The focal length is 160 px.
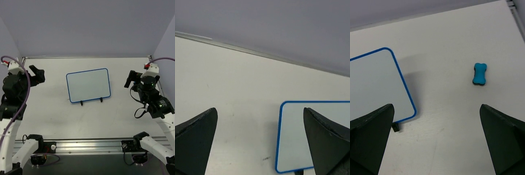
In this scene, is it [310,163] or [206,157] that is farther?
[310,163]

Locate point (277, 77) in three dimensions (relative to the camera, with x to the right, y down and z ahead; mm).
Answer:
(64, -40, 661)

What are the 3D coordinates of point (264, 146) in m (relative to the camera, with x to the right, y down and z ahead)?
(0.007, 0.184, 0.493)

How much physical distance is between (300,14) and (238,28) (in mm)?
238

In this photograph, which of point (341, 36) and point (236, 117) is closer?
point (236, 117)

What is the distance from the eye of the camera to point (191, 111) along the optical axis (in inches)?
18.99

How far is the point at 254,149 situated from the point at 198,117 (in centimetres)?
39.8

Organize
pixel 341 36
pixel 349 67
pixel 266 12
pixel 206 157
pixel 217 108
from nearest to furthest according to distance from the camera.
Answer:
pixel 206 157
pixel 217 108
pixel 266 12
pixel 341 36
pixel 349 67

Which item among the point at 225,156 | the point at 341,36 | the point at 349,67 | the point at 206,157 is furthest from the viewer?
the point at 349,67

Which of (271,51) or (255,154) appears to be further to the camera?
(271,51)

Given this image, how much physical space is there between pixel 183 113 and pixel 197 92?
8.1 cm

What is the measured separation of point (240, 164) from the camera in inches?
17.49

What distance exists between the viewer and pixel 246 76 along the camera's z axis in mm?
614

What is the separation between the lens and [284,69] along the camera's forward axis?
696mm

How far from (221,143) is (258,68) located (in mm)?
325

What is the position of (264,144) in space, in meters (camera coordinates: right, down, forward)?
(0.005, 0.180, 0.495)

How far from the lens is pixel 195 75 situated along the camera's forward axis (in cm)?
55.2

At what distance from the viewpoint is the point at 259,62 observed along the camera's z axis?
26.50 inches

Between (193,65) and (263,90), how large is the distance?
265mm

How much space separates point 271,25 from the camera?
614 millimetres

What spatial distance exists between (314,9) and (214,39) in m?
0.40

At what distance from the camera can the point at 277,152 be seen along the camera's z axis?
43.0 centimetres

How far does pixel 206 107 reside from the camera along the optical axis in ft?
1.65
